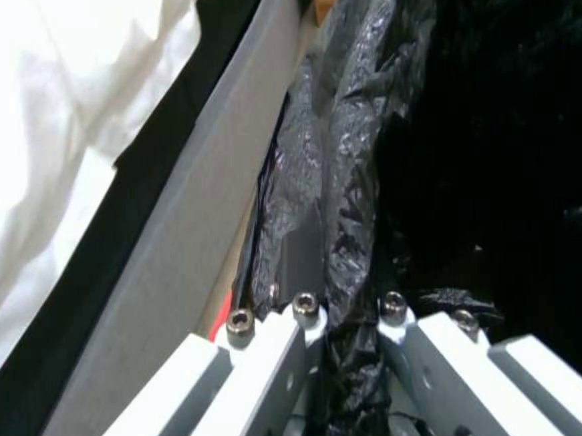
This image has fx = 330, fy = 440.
### Give me the depth of the spot at pixel [33, 380].
31.9 centimeters

### The spot at pixel [25, 209] is how far from the camera?
27.1 centimeters

### Estimate how far from the lens the spot at pixel [41, 242] is.
28.9 centimeters

### Compute the norm of the vector from the spot at pixel [144, 73] to the spot at pixel [367, 40].
34.0 centimeters

### the depth at the spot at pixel [367, 40]?
11.5 centimeters

### dist the spot at pixel [176, 103] to the spot at pixel [198, 327]?
28.2 centimeters

### Estimate the camera's range to the spot at pixel [176, 103].
53.1 centimeters

### Is the spot at pixel [198, 327] nearer to the point the photo was taken from than the spot at pixel [144, 73]?
No

